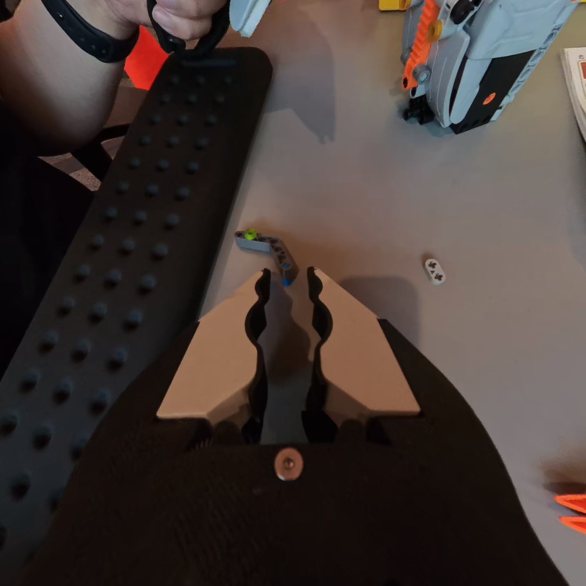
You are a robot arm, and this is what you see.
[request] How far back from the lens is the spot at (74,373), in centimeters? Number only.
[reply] 13.4
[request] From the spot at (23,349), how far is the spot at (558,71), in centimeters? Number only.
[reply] 39.8
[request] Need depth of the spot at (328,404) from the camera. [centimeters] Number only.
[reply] 7.2
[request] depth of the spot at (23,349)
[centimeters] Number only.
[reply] 14.3
